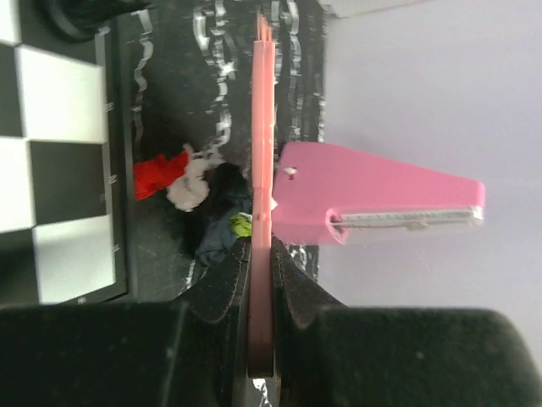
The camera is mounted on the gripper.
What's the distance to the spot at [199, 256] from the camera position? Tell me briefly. Approximately 25 cm.
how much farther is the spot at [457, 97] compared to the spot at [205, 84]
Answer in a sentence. Depth difference is 19 cm.
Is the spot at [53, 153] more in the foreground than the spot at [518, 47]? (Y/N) Y.
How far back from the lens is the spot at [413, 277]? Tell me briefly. Roughly 47 cm from the viewpoint.
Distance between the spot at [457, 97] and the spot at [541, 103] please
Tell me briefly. Close to 9 cm.
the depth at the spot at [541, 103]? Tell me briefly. Estimated at 40 cm.
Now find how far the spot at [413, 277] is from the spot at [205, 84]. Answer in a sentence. The distance is about 39 cm.
